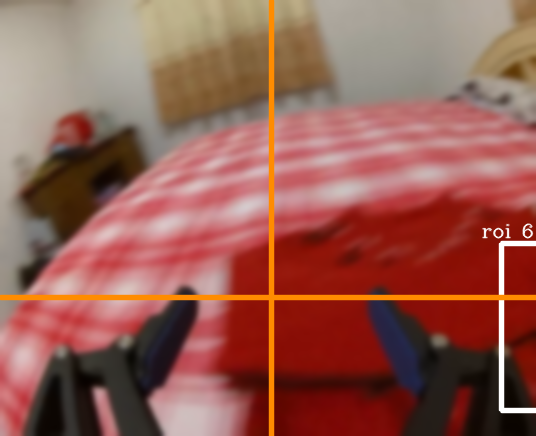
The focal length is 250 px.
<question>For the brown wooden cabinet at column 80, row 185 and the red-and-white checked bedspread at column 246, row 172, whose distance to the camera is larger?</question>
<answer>The brown wooden cabinet</answer>
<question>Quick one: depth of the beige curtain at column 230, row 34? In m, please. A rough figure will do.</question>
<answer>1.57 metres</answer>
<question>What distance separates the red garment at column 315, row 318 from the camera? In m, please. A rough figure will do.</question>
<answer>0.22 metres</answer>
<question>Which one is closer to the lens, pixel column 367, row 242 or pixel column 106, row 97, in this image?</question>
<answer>Pixel column 367, row 242</answer>
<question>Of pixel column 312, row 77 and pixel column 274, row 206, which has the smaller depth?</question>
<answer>Pixel column 274, row 206</answer>
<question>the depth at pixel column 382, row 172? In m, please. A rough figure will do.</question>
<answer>0.44 metres</answer>
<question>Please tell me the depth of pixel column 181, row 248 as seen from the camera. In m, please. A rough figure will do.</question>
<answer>0.39 metres</answer>
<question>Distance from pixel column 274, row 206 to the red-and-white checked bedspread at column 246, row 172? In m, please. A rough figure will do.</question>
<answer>0.21 metres</answer>
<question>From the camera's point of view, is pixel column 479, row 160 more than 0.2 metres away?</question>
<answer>Yes</answer>
